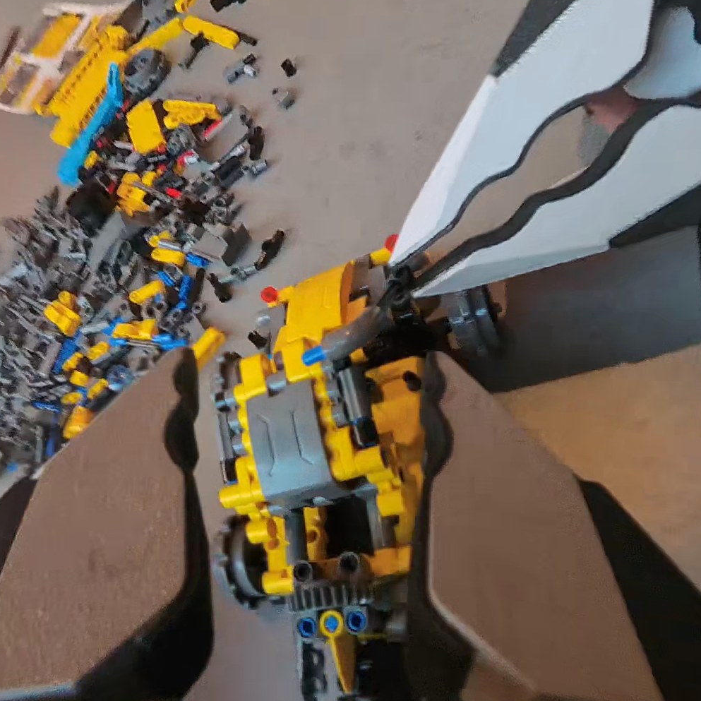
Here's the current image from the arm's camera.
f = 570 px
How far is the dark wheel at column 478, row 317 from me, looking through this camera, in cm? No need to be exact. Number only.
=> 22
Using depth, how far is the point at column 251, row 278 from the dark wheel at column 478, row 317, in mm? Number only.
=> 151
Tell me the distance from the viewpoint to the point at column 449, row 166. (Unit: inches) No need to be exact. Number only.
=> 7
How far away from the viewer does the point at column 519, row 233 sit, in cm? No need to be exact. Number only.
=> 19
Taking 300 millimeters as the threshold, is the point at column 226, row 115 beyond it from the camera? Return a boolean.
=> True
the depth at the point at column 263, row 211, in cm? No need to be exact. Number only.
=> 35
